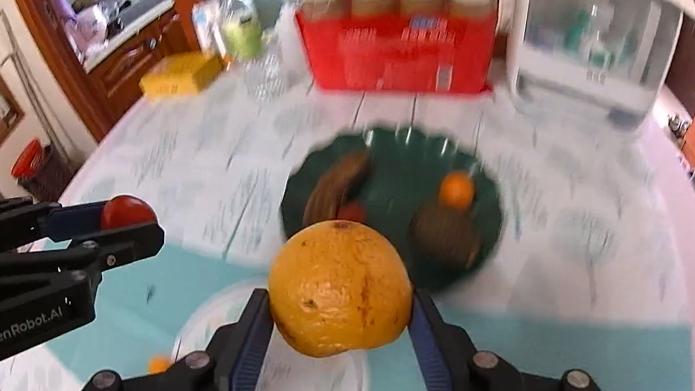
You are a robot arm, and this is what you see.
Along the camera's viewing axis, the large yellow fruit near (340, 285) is 10.2 cm out.
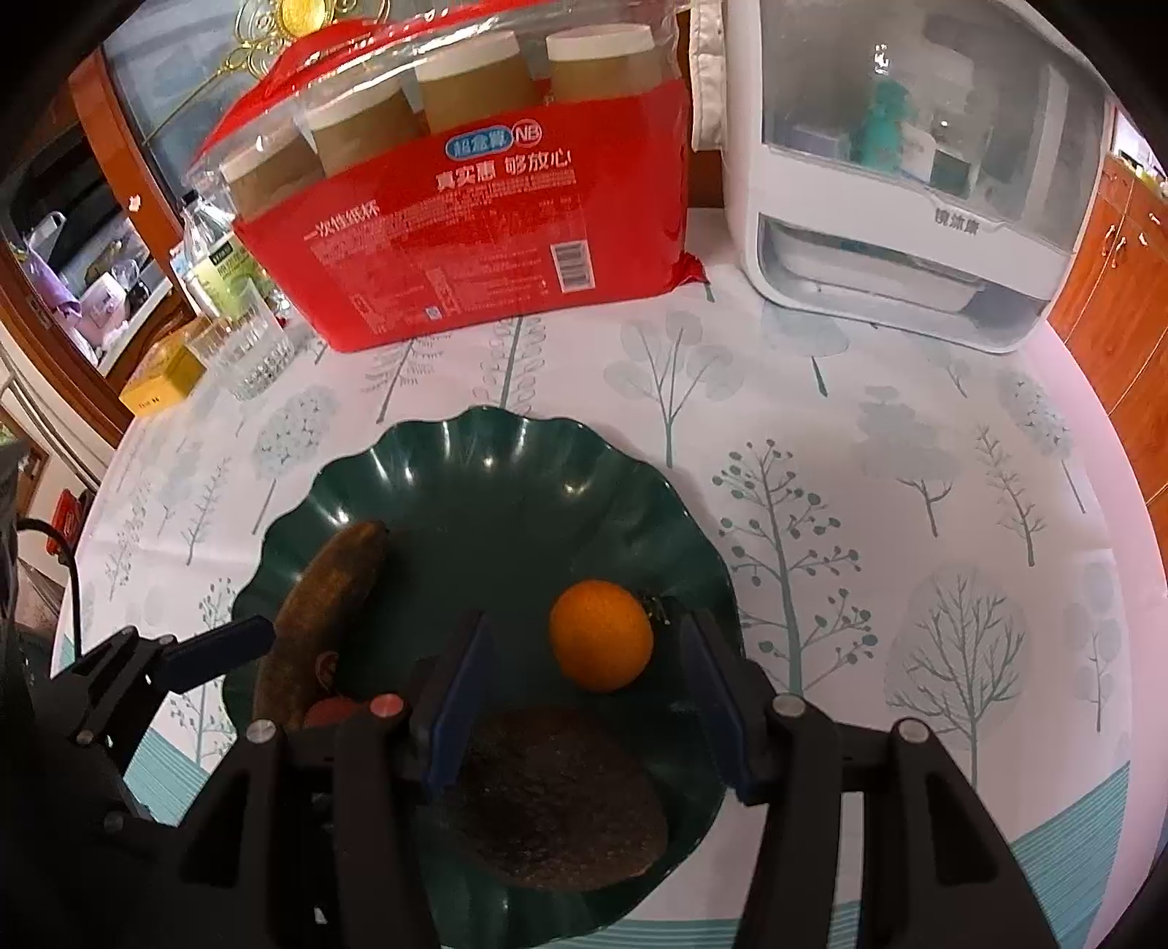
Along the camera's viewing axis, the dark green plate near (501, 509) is 19.9 cm out.
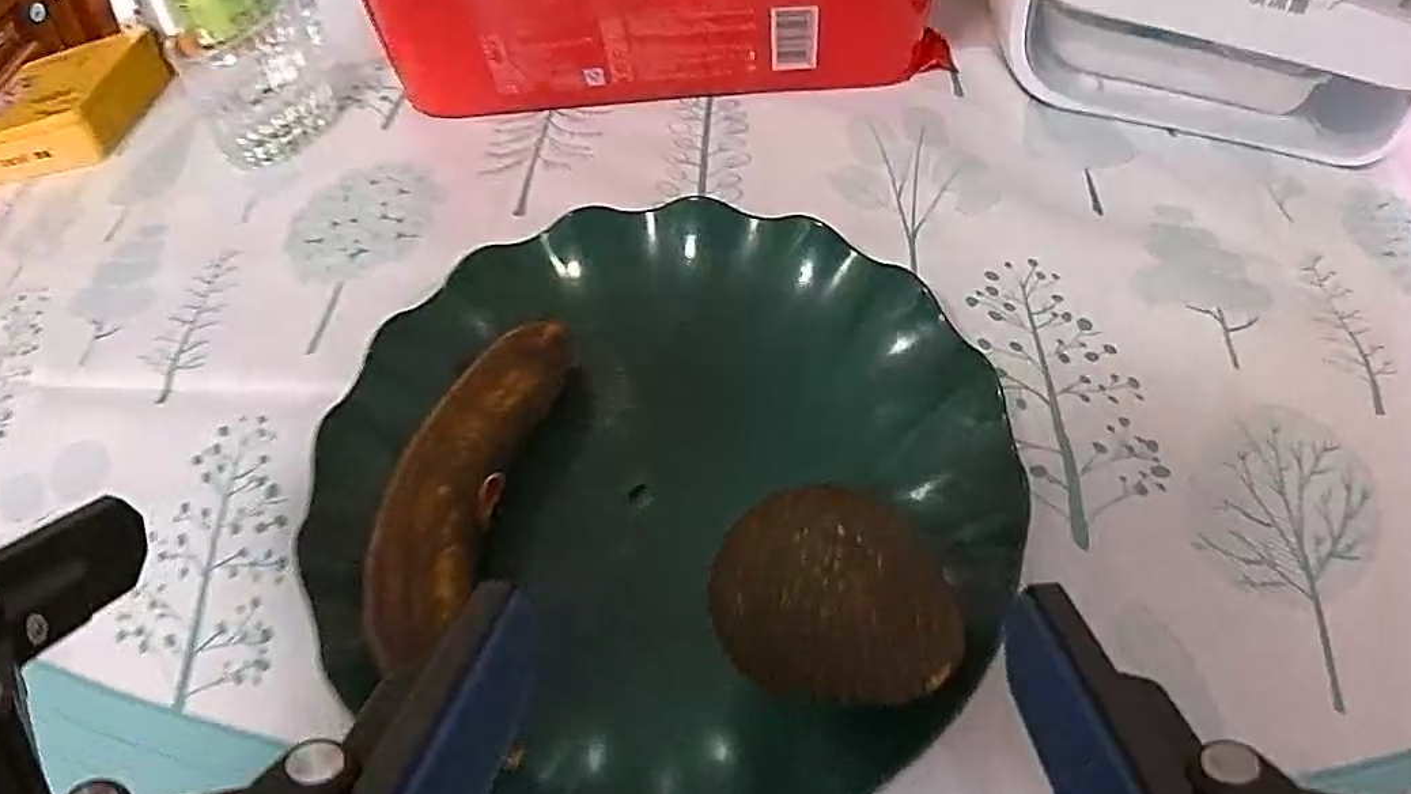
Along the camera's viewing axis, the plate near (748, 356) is 30.2 cm out.
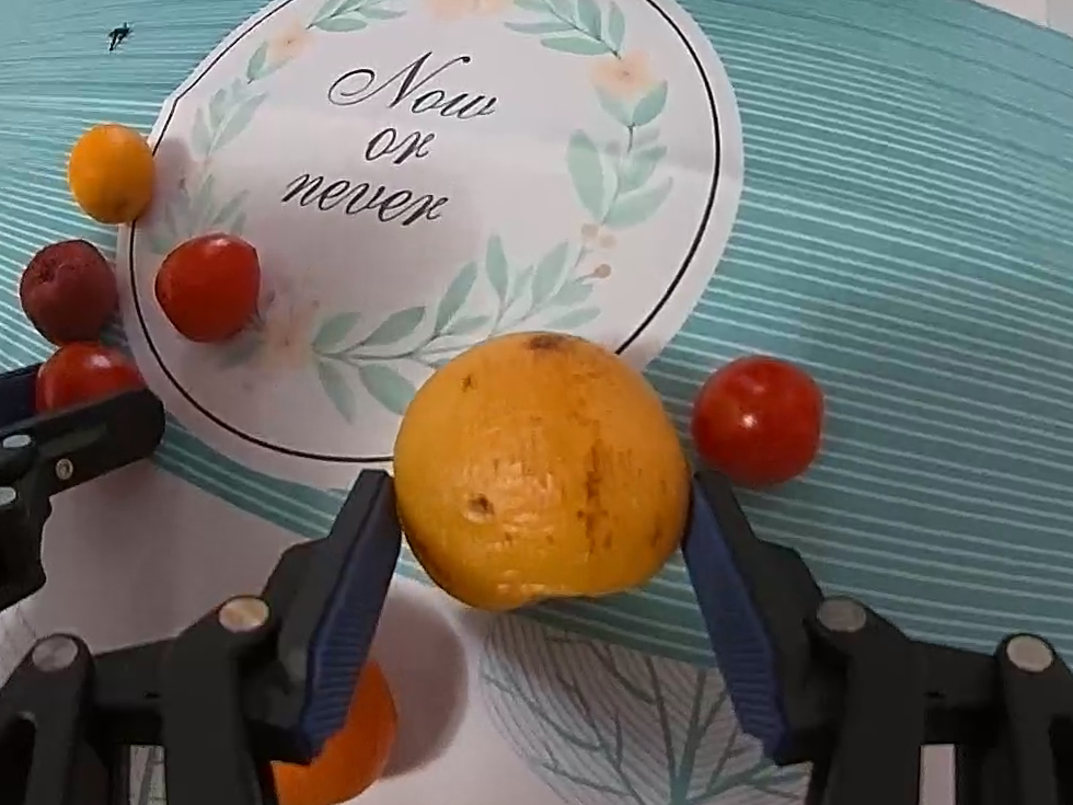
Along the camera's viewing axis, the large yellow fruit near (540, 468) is 9.9 cm out.
